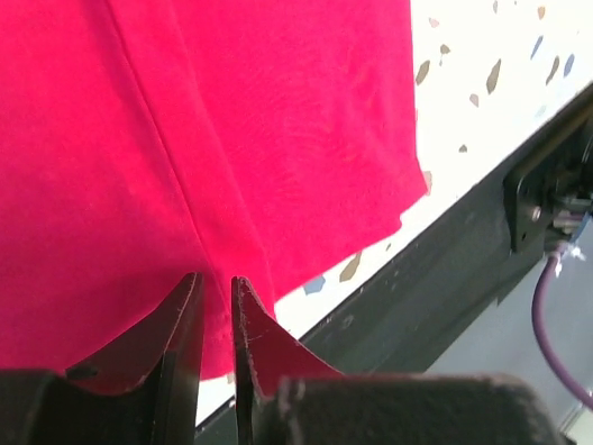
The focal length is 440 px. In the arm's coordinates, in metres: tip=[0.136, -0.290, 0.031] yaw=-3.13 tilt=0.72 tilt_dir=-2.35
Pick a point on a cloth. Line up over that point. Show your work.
Cloth: at (115, 116)
Spot straight below the gripper: (195, 264)
Gap right in the picture ~ -0.023 m
Gap up in the picture ~ 0.055 m
Picture right, in the arm's axes = (cos(yaw), sin(yaw)) = (cos(-3.13), sin(-3.13)) = (-1.000, -0.012)
Picture up, in the arm's axes = (-sin(yaw), cos(yaw)) = (0.012, -1.000)
Move = gap right * picture right + gap up * picture up = -0.023 * (-1.000, -0.012) + 0.055 * (0.012, -1.000) = (0.024, -0.055) m
Target = tip + move = (0.136, -0.290) + (0.024, -0.055) = (0.160, -0.345) m
Length of the move = sqrt(0.024**2 + (-0.055)**2) = 0.060 m
Lined up before the move (within 0.02 m)? 0.060 >= 0.02, so no
